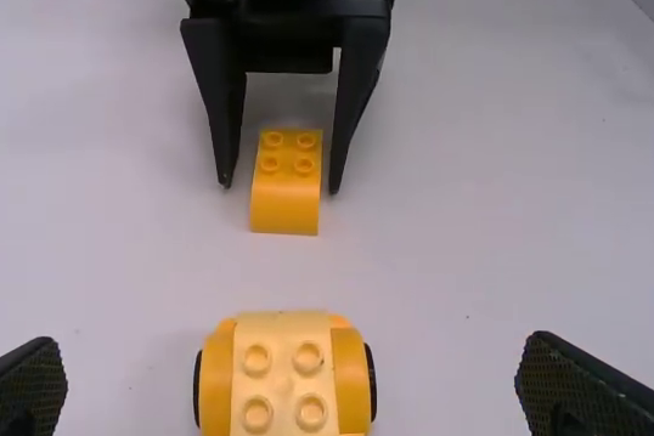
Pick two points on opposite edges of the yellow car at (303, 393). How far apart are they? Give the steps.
Physical span ≈ 5.9 cm
Endpoints: (193, 393), (376, 393)
Apparent span = 376 - 193 = 183 px
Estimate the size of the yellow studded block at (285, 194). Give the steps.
Physical span ≈ 5.1 cm
Endpoints: (283, 232), (289, 130)
Apparent span = √((289 - 283)² + (232 - 130)²) = 102 px
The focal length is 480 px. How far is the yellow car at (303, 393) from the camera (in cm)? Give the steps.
Distance = focal length × physical span / apparent span = 480 × 5.9 / 183 = 15.5 cm
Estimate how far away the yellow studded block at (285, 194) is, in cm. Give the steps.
Distance = focal length × physical span / apparent span = 480 × 5.1 / 102 = 24.0 cm
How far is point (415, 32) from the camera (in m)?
0.333
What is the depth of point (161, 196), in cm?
24.0
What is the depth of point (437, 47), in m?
0.320
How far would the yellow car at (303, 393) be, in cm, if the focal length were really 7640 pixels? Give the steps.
Distance = focal length × physical span / apparent span = 7640 × 5.9 / 183 = 246.3 cm
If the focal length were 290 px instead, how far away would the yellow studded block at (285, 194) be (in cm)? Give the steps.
Distance = focal length × physical span / apparent span = 290 × 5.1 / 102 = 14.5 cm
